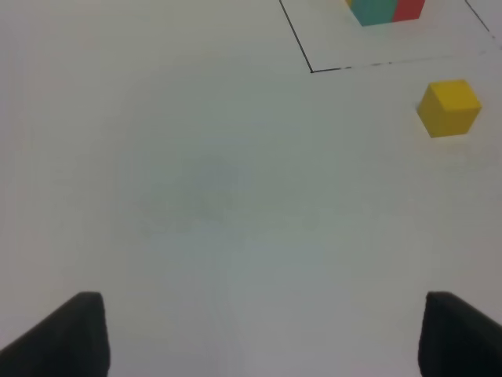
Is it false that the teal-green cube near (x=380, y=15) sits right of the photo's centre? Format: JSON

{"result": "no"}

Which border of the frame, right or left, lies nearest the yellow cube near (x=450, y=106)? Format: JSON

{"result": "right"}

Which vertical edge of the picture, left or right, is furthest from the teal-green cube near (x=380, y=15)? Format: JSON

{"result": "left"}

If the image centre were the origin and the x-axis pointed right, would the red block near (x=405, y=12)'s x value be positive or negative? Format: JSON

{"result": "positive"}

